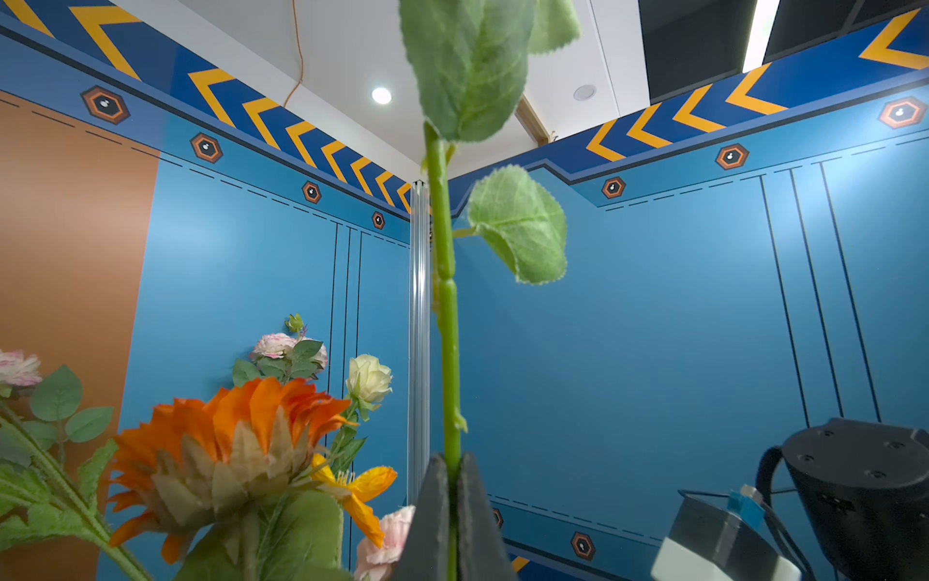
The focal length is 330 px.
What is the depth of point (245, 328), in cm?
57.7
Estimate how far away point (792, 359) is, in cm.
51.5
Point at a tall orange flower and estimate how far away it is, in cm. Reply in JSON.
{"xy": [214, 454], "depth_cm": 12.8}
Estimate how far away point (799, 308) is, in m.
0.519
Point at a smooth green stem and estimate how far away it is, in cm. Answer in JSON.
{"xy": [92, 511], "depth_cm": 30.9}
